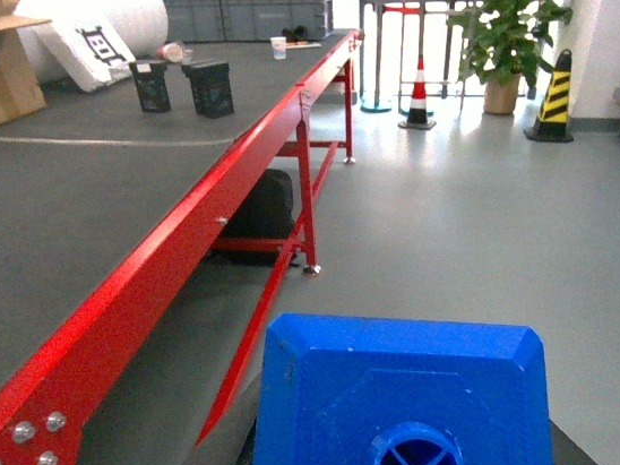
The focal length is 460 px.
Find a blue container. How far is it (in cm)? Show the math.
Position in the image: (401, 427)
Opposite edges: (258, 424), (548, 424)
Size in the image = 548 − 258 = 290 px
Actual size ≈ 4.3 cm
Depth = focal length × actual size / size in the image = 460 × 4.3 / 290 = 6.8 cm
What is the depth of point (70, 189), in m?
0.853
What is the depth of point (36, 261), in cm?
64.3
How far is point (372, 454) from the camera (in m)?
0.062
